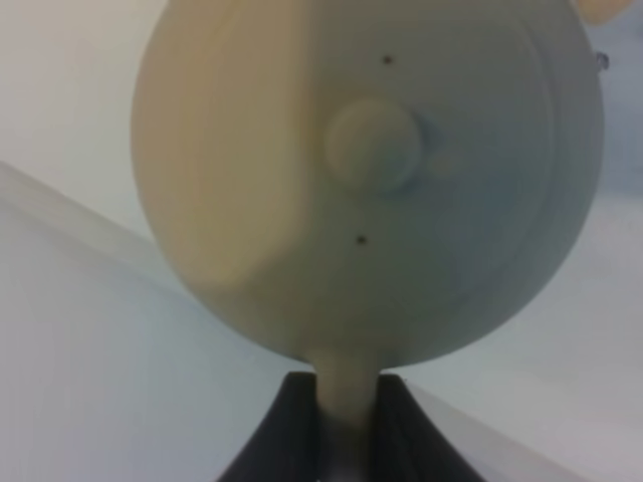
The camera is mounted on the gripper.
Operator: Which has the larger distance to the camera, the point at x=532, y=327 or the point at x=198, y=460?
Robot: the point at x=198, y=460
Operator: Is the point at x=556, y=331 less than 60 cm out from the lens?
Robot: yes
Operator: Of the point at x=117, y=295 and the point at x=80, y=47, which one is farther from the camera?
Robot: the point at x=117, y=295
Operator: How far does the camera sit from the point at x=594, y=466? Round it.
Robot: approx. 41 cm
